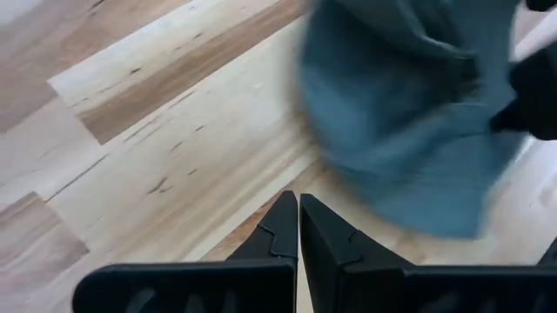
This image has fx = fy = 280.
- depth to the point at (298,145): 8 inches.
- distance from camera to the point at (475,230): 10 inches.
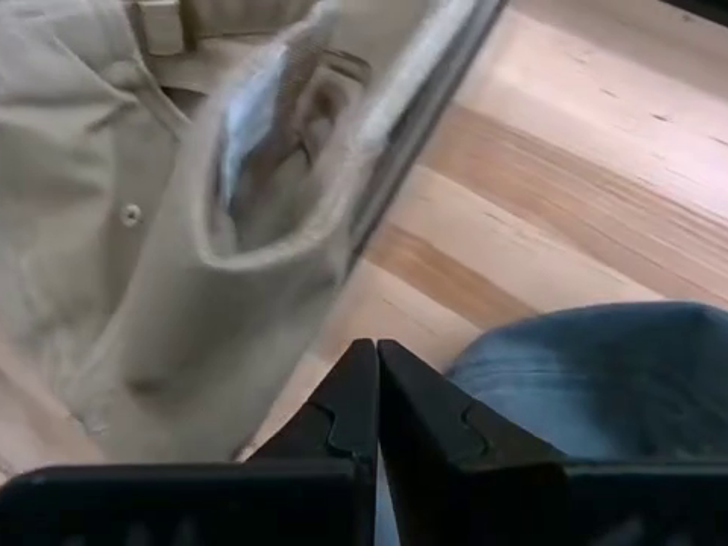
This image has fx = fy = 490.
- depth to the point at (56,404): 8 inches.
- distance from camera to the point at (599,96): 8 inches.
